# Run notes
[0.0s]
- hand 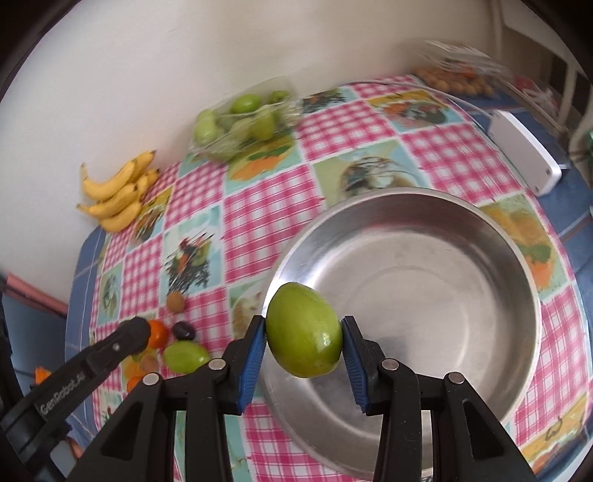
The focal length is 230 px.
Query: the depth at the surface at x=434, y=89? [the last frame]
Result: 24.1 cm
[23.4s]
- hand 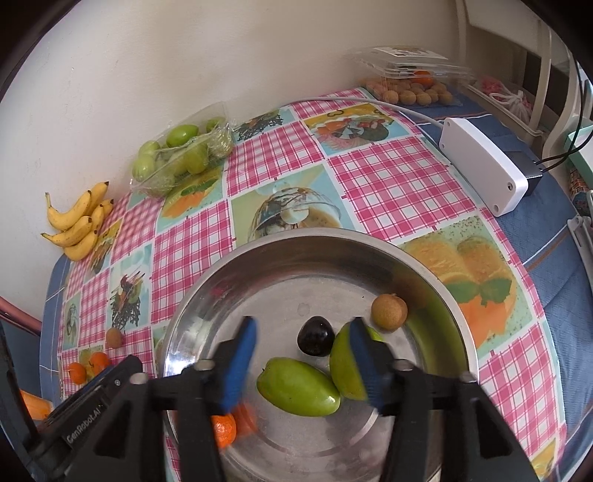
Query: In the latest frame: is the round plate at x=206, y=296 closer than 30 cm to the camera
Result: Yep
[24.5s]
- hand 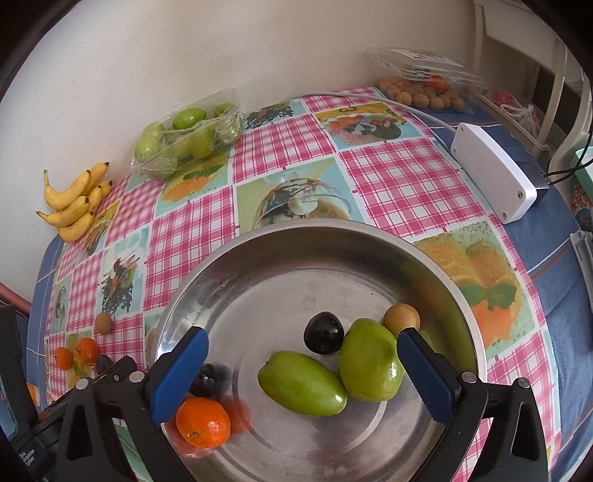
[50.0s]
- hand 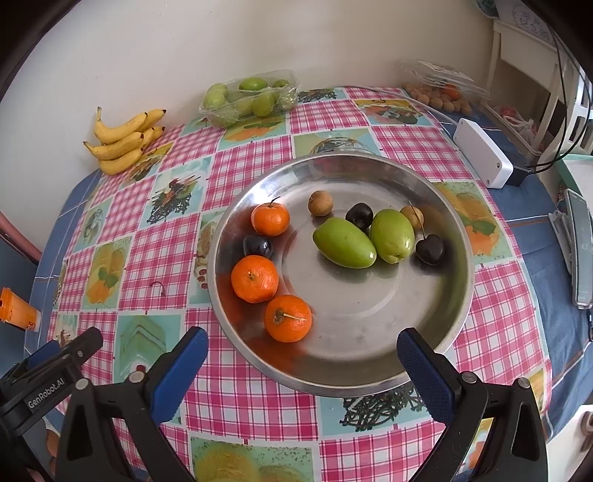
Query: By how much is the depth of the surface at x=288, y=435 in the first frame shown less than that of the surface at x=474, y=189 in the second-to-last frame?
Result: 5.1 cm
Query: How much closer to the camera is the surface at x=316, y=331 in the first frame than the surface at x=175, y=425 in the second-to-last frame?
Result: 2.0 cm
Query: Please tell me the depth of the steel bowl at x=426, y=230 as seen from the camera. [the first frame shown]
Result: 18.5 cm
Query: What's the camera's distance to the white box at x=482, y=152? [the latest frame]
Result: 21.4 cm
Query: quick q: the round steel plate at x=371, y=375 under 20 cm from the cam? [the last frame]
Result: Yep
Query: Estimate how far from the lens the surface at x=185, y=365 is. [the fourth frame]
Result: 7.9 cm
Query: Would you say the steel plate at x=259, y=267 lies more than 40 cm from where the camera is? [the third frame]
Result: Nope
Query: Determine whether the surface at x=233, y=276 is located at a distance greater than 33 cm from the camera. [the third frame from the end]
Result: Nope
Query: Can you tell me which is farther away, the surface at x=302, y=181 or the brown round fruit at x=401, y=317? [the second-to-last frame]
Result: The surface at x=302, y=181
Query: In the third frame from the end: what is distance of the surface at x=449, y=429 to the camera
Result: 5.1 cm
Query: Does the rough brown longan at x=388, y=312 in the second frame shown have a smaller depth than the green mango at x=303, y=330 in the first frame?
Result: Nope
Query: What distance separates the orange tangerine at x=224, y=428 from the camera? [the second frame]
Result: 12.7 cm
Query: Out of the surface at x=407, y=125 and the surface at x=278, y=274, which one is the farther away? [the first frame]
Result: The surface at x=407, y=125
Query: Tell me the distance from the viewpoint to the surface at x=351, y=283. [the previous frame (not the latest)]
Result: 16.9 cm
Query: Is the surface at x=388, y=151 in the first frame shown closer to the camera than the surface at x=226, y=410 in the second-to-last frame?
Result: Nope
